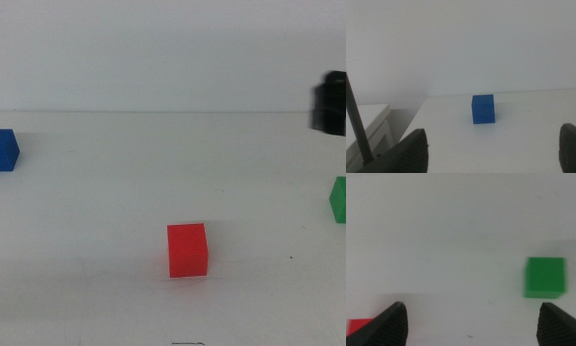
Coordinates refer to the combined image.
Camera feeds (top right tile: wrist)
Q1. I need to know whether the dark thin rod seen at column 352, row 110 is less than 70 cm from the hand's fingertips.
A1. Yes.

